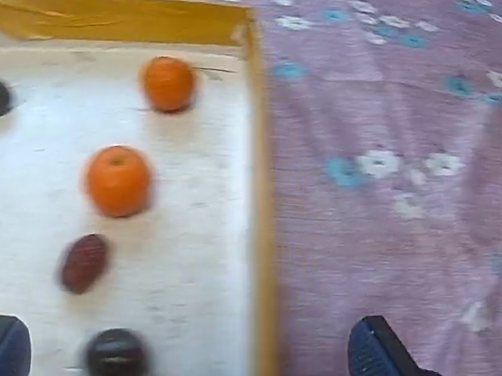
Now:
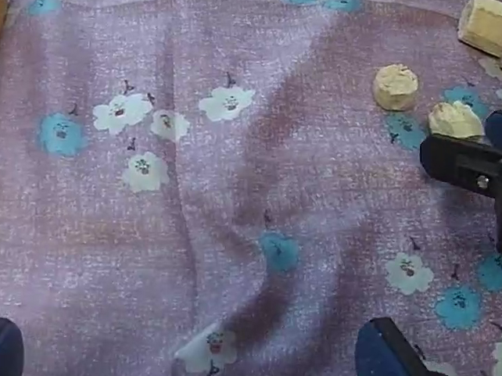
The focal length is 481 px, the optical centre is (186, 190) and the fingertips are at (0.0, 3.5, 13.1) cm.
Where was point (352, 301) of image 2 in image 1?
out of view
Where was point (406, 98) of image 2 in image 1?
out of view
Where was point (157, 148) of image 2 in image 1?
[413, 190]
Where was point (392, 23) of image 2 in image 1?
out of view
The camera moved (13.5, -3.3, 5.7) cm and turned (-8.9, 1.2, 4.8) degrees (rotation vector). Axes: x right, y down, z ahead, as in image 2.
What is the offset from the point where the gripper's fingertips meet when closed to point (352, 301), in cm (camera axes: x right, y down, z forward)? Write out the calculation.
Match in image 1: out of view, so can't triangulate
Depth by eye: about 16.8 cm
Right of the camera: about 6.1 cm
Down from the camera: about 4.1 cm
Offset = (right, down, depth) - fingertips = (6.1, 4.1, 16.8) - (0.0, 3.5, 13.1) = (6.1, 0.6, 3.7) cm
If I closed now, would that point be between the fingertips? no
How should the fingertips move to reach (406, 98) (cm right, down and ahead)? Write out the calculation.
Match in image 1: out of view, so can't triangulate
Depth by eye: about 20.6 cm
Right of the camera: about 10.3 cm
Down from the camera: about -4.3 cm
Offset = (right, down, depth) - fingertips = (10.3, -4.3, 20.6) - (0.0, 3.5, 13.1) = (10.3, -7.8, 7.5) cm
If I closed now, would that point be between the fingertips? no
